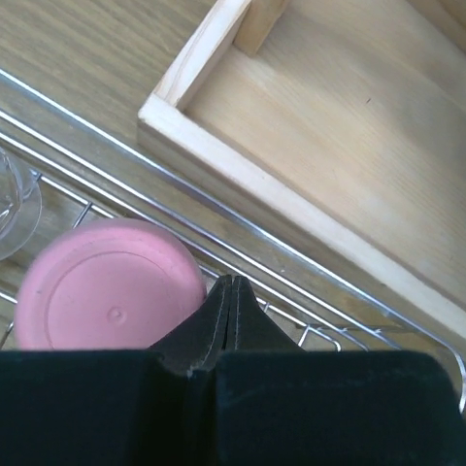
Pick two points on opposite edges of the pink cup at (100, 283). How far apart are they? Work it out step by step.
True size ≈ 5.3 cm
Opposite edges: (22, 285), (204, 282)
Size in the image = √((204 - 22)² + (285 - 282)²) = 182 px
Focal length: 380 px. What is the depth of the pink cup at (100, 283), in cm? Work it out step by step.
Distance from the camera = focal length · true size / size in the image = 380 · 5.3 / 182 = 11.1 cm
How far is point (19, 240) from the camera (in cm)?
18.9
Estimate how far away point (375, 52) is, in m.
0.292
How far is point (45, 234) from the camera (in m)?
0.226
